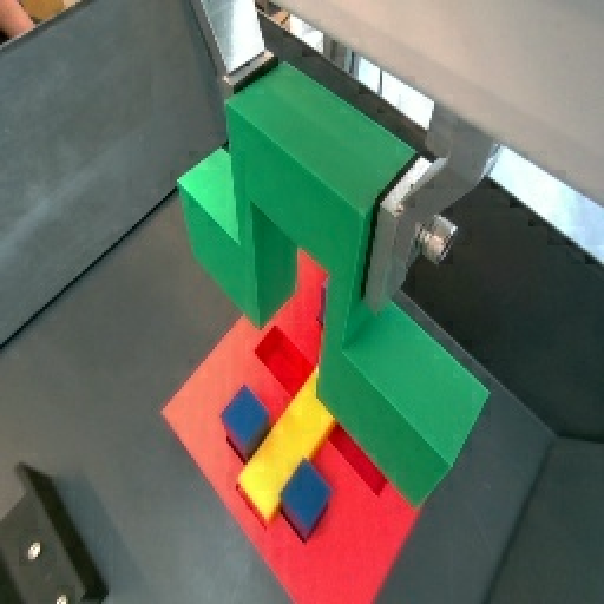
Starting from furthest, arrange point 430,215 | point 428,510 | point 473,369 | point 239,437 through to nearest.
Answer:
point 473,369
point 428,510
point 239,437
point 430,215

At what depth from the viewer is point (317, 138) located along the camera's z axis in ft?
0.391

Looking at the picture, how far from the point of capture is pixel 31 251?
1.500 feet

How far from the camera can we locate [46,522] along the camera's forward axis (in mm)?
332

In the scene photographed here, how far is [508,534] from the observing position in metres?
0.375

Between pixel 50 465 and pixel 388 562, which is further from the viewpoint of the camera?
pixel 50 465

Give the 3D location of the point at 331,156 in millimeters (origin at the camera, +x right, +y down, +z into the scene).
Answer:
(11, -34, 115)

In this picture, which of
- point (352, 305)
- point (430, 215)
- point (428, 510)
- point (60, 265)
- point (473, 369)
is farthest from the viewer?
point (60, 265)

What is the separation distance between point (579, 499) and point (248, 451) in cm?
32.1

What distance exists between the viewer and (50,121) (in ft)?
1.519

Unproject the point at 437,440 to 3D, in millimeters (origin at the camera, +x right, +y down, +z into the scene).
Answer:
(51, 37, 131)

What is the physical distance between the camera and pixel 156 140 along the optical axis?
0.529 meters

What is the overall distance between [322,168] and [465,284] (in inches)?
13.68

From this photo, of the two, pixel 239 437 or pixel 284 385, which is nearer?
pixel 239 437

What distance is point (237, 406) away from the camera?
0.313 metres

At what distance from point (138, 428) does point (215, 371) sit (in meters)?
0.113

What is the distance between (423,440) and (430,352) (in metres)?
0.029

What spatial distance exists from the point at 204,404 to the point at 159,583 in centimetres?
13.6

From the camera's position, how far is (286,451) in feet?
1.066

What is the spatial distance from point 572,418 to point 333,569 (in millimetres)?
282

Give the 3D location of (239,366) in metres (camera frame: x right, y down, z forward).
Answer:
(-0.058, 0.051, 0.386)

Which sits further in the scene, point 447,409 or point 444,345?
point 444,345

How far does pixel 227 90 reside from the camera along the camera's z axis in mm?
130
